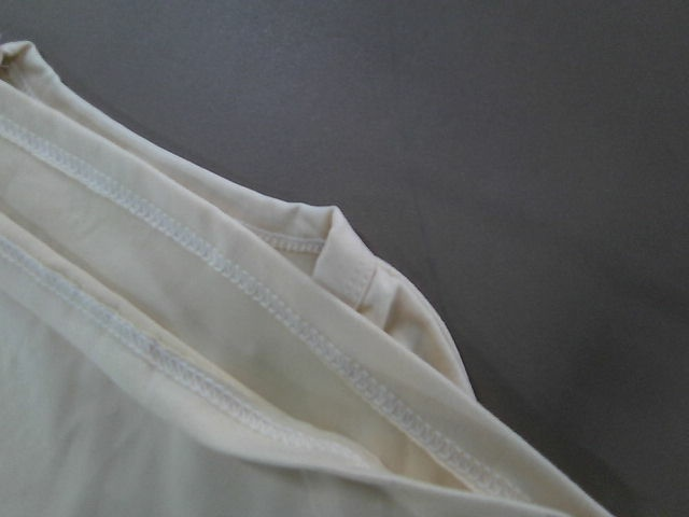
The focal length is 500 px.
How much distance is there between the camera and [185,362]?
0.583 feet

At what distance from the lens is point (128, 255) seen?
0.19m

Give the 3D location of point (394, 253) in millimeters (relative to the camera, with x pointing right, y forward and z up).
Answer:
(16, 167, 1)

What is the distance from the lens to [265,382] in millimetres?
172

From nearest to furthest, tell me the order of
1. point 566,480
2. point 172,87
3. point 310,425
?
1. point 566,480
2. point 310,425
3. point 172,87

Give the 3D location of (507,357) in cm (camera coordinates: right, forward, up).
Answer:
(5.1, 15.8, -3.2)

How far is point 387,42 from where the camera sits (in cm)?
17.2

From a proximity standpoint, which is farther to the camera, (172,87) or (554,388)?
(172,87)

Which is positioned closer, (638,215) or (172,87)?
(638,215)

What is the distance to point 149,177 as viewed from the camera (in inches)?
7.29

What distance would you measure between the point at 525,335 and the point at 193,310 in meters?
0.11

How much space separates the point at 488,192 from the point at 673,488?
0.10 meters

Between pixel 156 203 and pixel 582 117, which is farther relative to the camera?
pixel 156 203

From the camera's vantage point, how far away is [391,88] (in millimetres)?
171

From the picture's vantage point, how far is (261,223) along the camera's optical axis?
0.575ft

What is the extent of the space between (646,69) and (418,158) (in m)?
0.07

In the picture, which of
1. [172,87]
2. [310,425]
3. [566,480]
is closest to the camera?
[566,480]

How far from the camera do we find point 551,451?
154 mm

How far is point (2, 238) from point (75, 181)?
4.0cm

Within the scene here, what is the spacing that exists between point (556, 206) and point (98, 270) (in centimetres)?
16.5

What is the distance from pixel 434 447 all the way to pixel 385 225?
7.3 cm

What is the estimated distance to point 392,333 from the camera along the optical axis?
163mm

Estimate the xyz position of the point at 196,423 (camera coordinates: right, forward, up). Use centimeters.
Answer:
(-5.2, 17.4, -5.8)
